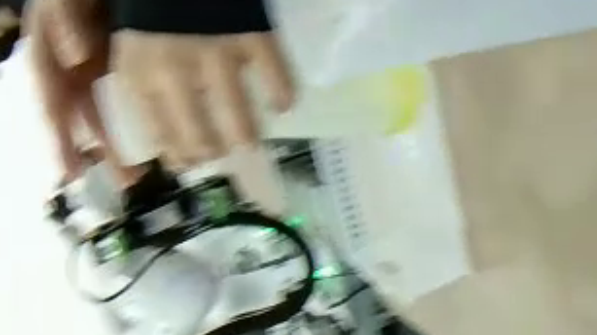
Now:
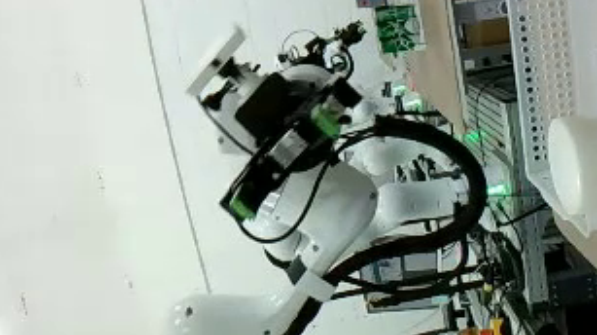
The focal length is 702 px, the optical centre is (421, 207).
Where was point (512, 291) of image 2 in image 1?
out of view
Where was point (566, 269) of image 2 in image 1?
out of view
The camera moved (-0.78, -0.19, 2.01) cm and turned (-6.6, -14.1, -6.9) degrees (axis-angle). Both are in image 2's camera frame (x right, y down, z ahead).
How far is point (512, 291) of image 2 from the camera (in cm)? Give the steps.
Match in image 1: out of view, so can't triangulate
Depth ≈ 219.2 cm
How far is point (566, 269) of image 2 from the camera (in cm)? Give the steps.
Match in image 1: out of view, so can't triangulate
Depth ≈ 210.4 cm
